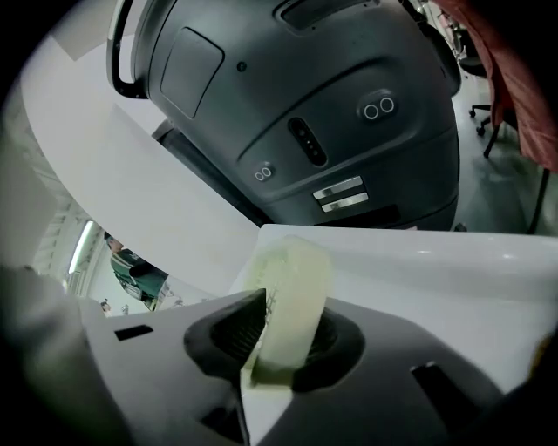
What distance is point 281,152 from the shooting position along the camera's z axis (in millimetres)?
220

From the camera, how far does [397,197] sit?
19.2 cm

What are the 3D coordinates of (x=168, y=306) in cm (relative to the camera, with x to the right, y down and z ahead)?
(-51.9, 38.6, 45.1)

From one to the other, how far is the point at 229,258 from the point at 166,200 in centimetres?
22.1

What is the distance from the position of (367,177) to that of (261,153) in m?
0.196

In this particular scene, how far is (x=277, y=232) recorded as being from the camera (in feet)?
0.597

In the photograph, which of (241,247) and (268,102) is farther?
(241,247)

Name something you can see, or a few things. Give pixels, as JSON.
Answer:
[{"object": "soap dish", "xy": [292, 305]}]

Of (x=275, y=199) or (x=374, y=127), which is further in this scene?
(x=275, y=199)

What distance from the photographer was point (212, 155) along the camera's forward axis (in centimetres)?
29.3

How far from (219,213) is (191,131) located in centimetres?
22.1

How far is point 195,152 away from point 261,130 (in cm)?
23.6

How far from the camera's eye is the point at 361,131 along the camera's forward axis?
0.147 metres

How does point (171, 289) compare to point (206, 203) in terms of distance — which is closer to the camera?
point (206, 203)

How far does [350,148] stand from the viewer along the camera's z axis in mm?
171

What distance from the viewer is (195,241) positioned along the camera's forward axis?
0.301 meters

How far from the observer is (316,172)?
22.6cm

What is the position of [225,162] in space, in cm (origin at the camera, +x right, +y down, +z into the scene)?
(-13.2, -15.3, 29.5)
